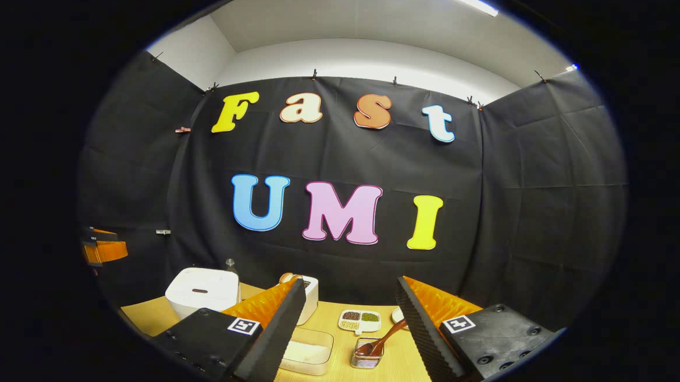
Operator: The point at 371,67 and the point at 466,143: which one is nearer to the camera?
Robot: the point at 466,143
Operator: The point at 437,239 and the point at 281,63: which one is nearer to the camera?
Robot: the point at 437,239
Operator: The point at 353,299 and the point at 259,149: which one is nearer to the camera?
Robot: the point at 353,299
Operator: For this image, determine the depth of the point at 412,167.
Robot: 86.0 centimeters
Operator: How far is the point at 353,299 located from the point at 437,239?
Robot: 54.2 centimeters
